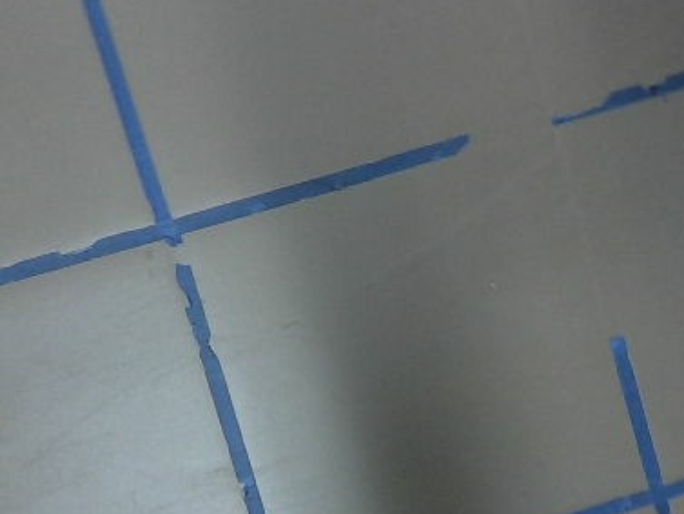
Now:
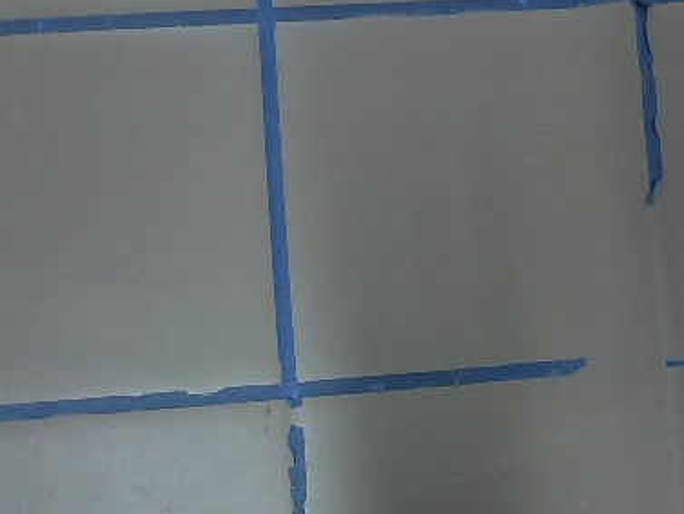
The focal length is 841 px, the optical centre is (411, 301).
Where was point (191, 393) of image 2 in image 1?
[63, 252]
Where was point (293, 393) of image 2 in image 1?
[170, 231]
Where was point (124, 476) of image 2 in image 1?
[17, 351]
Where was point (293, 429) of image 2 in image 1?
[179, 268]
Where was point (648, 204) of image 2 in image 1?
out of view
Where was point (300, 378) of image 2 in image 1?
[174, 215]
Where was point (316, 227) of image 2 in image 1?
[153, 50]
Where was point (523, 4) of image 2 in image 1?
out of view
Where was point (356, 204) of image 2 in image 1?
[190, 16]
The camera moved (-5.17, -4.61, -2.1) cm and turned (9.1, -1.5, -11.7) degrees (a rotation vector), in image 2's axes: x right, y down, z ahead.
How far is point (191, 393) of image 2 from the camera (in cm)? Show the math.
Match in image 1: (63, 252)
Lens distortion: small
With the camera's turn undone = (63, 252) rotated by (-9.1, 1.5, 11.7) degrees = (93, 318)
Parallax in x = 93 - 191 = -98 px
Pixels from centre = 93 - 411 = -318 px
Depth = (focal length * move right - pixels from centre * move ahead) / parallax = (841 * (-5.17) - (-318) * (-2.1)) / (-98) = (-4347.97 - 667.8) / (-98) = -5015.77 / (-98) = 51.2 cm
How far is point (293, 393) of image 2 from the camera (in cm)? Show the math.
Match in image 1: (170, 231)
Lens distortion: small
With the camera's turn undone = (170, 231) rotated by (-9.1, 1.5, 11.7) degrees = (200, 319)
Parallax in x = 200 - 293 = -93 px
Pixels from centre = 200 - 411 = -211 px
Depth = (focal length * move right - pixels from centre * move ahead) / parallax = (841 * (-5.17) - (-211) * (-2.1)) / (-93) = (-4347.97 - 443.1) / (-93) = -4791.07 / (-93) = 51.5 cm
